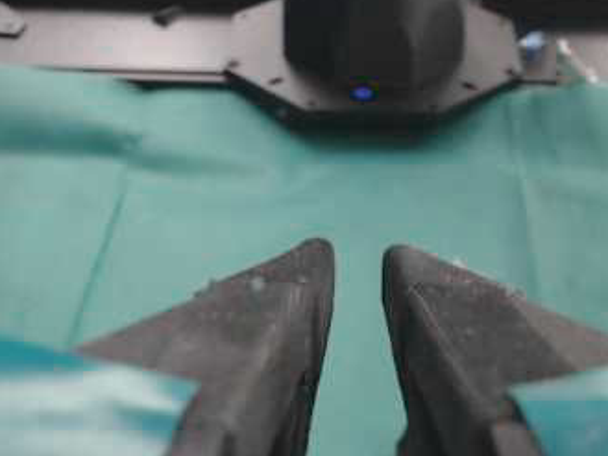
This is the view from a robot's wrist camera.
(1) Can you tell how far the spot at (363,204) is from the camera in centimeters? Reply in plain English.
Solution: 64.6 centimeters, roughly.
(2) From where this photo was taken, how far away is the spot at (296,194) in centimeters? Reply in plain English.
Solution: The camera is 65.5 centimeters from the spot at (296,194).
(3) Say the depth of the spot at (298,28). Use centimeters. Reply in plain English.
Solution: Approximately 72.3 centimeters.
